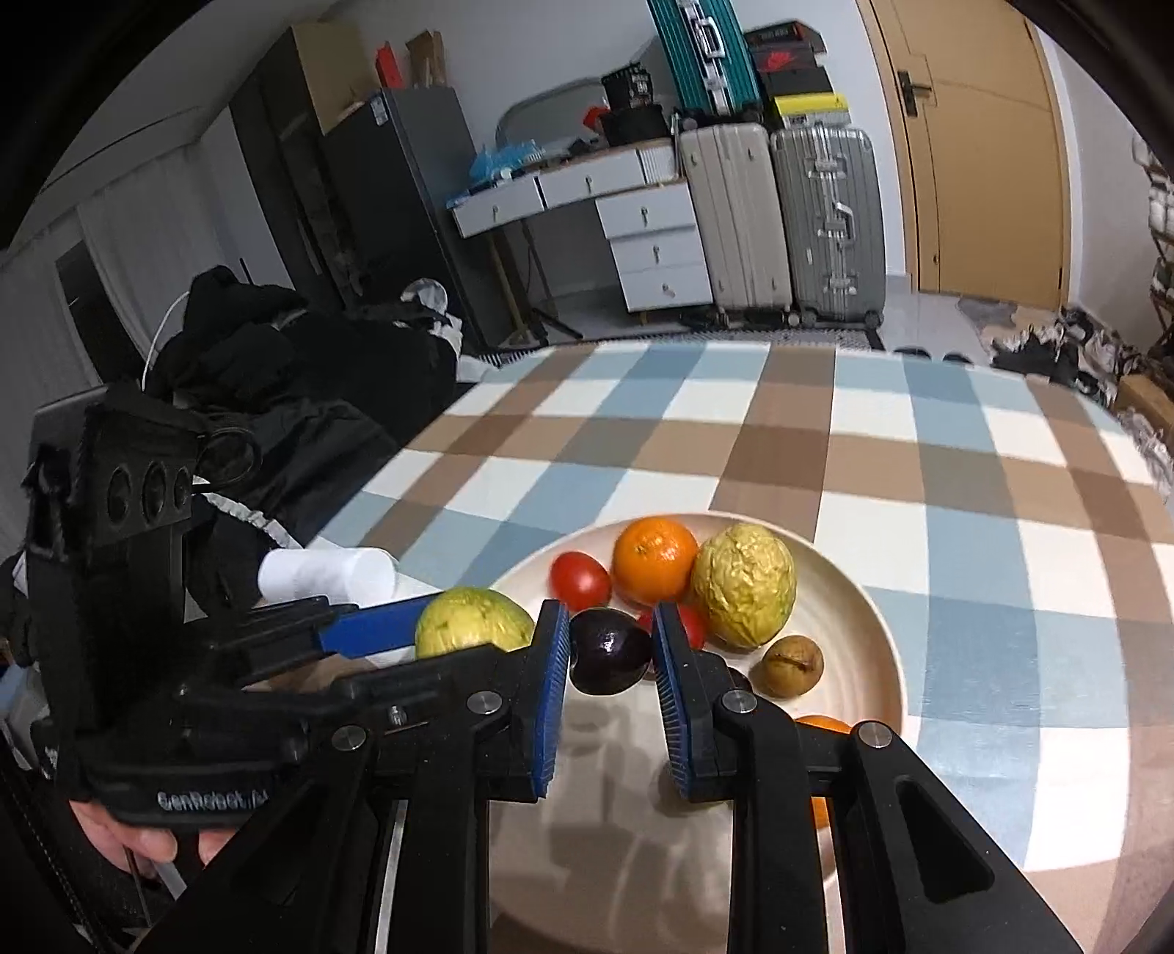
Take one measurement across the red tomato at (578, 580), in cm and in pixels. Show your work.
Physical span ≈ 3.0 cm
Opposite edges: (551, 587), (607, 573)
Span in the image = √((607 − 551)² + (587 − 573)²) = 58 px
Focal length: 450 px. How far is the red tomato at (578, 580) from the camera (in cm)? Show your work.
Depth = focal length × physical span ÷ span in the image = 450 × 3.0 ÷ 58 = 23.3 cm
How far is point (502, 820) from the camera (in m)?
0.163
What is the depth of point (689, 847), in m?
0.143
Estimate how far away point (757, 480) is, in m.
0.294
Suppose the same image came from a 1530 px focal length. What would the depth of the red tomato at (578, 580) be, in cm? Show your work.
Depth = focal length × physical span ÷ span in the image = 1530 × 3.0 ÷ 58 = 79.1 cm
